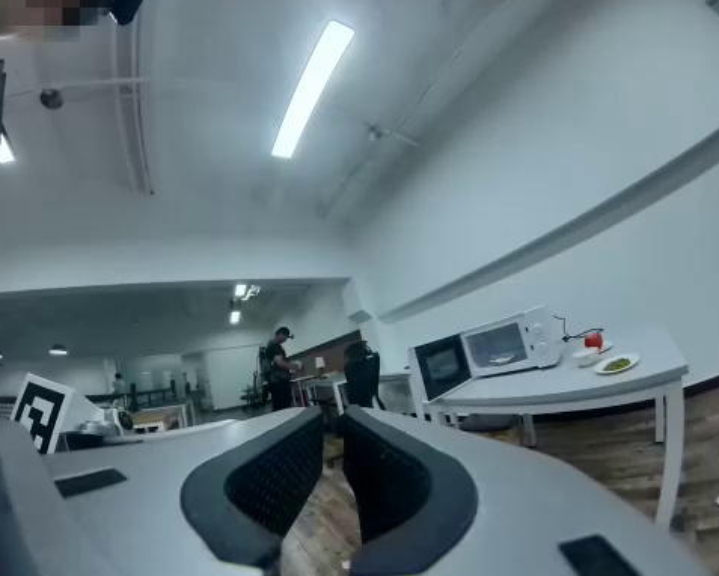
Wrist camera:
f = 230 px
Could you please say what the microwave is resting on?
On a white table

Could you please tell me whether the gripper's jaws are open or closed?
The two jaws look slightly open, with a narrow gap between them.

What is the distance between the spot at (344, 505) and the microwave @ (490, 346), measured point to point in meters? Just the number.
1.40

What is the distance between the camera and the microwave @ (490, 346) in meters? Just the number.
1.02

Straight-line distance, the spot at (474, 243) to the spot at (162, 174) in meters? Just the number.
3.40

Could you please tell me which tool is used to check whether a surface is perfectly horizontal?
A spirit level

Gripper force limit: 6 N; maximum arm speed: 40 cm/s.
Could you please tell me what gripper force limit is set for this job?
The gripper force limit for this job is 6 N.

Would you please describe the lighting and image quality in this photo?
The room is lit by ceiling lights, and the picture has a cool tint and looks somewhat soft.

